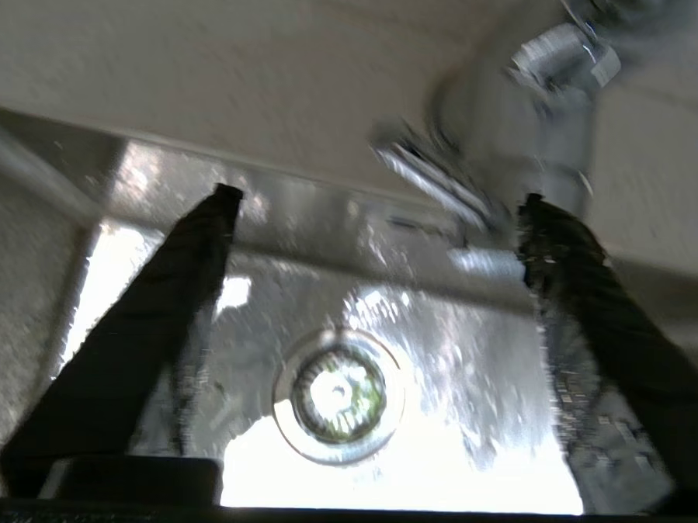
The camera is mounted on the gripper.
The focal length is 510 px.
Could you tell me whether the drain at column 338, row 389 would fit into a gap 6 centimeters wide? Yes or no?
No.
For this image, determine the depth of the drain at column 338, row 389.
0.458 meters.
